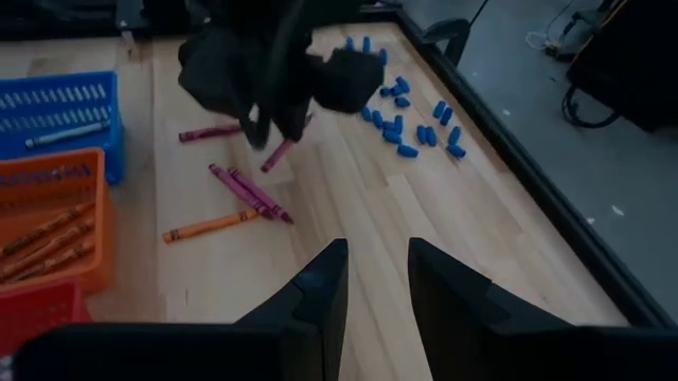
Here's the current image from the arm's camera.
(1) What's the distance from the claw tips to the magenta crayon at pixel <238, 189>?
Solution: Around 25.9 centimeters to the magenta crayon at pixel <238, 189>.
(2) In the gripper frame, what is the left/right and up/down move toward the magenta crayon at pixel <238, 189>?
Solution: To line the gripper up with the magenta crayon at pixel <238, 189> in its own frame, it should move 11.5 centimeters left and 6.3 centimeters down.
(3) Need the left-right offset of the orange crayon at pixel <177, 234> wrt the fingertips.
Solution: From here, 15.9 centimeters left.
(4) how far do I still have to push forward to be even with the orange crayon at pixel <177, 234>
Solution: That'd be 17.6 centimeters.
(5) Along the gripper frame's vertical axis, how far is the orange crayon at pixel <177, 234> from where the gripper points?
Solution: In the end effector's frame, the vertical correction needed to align with the orange crayon at pixel <177, 234> is 8.7 centimeters down.
